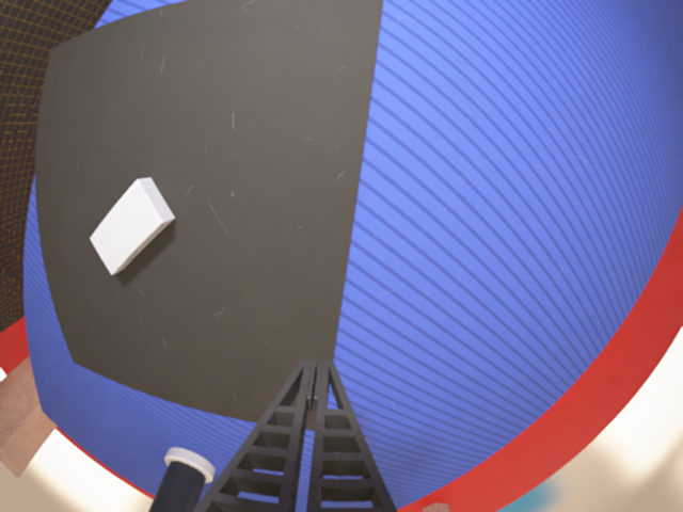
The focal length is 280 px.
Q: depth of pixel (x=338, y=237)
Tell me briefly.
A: Close to 228 millimetres.
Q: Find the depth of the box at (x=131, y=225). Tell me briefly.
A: Roughly 197 millimetres.
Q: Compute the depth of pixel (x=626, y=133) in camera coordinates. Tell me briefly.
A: Close to 193 millimetres.
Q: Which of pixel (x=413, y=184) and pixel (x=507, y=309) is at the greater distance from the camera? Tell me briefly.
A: My answer is pixel (x=507, y=309).
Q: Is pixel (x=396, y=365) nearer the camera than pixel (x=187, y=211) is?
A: no
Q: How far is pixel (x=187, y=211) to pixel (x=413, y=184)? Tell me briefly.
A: My estimate is 195 millimetres.
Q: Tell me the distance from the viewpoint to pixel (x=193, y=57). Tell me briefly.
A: Roughly 175 millimetres from the viewpoint.
